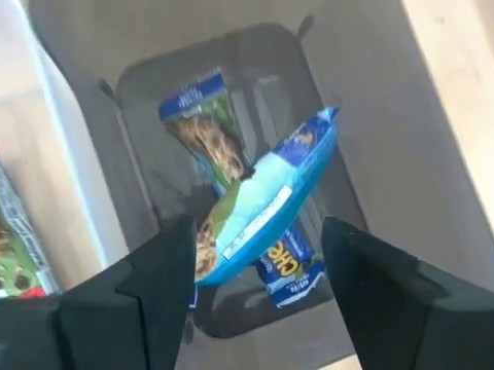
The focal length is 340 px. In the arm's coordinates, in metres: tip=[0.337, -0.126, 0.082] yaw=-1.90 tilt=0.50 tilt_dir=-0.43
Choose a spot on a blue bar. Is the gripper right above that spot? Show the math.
Blue bar: pixel (273, 206)
Going straight down, the gripper lands at: (241, 238)
Offset right in the image ≈ 0.015 m
Offset up in the image ≈ 0.016 m
Image right, in the arm's axes = (cos(yaw), sin(yaw)) = (cos(-1.90), sin(-1.90)) = (-0.323, -0.946)
Image up, in the arm's axes = (-sin(yaw), cos(yaw)) = (0.946, -0.323)
Move = offset right · image right + offset up · image up = 0.015 · (-0.323, -0.946) + 0.016 · (0.946, -0.323) = (0.010, -0.019) m
New position = tip + move = (0.337, -0.126) + (0.010, -0.019) = (0.347, -0.145) m
Distance to move = √(0.010² + (-0.019)²) = 0.021 m
Lined up (within 0.02 m)? 0.021 ≥ 0.02, so no
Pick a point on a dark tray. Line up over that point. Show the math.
Dark tray: pixel (349, 134)
Going straight down, the gripper lands at: (241, 238)
Offset right in the image ≈ 0.066 m
Offset up in the image ≈ 0.061 m
Image right, in the arm's axes = (cos(yaw), sin(yaw)) = (cos(-1.90), sin(-1.90)) = (-0.323, -0.946)
Image up, in the arm's axes = (-sin(yaw), cos(yaw)) = (0.946, -0.323)
Move = offset right · image right + offset up · image up = 0.066 · (-0.323, -0.946) + 0.061 · (0.946, -0.323) = (0.036, -0.082) m
New position = tip + move = (0.337, -0.126) + (0.036, -0.082) = (0.373, -0.208) m
Distance to move = √(0.036² + (-0.082)²) = 0.090 m
Lined up to begin with (within 0.02 m)? 0.090 ≥ 0.02, so no
